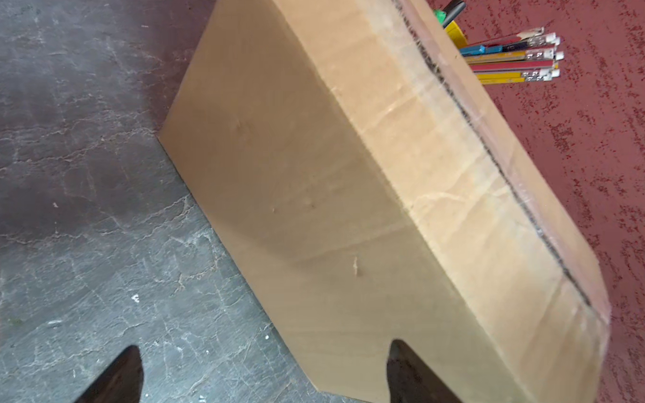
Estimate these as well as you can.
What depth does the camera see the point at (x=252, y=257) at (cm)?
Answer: ~24.3 centimeters
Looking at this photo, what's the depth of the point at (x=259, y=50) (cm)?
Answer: ~13.9 centimeters
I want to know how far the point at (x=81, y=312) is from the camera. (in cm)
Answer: ~18.9 centimeters
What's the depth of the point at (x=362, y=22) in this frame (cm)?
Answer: ~15.2 centimeters
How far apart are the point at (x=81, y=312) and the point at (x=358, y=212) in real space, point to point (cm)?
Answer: ~18.5 centimeters
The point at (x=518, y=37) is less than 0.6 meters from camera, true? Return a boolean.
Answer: true
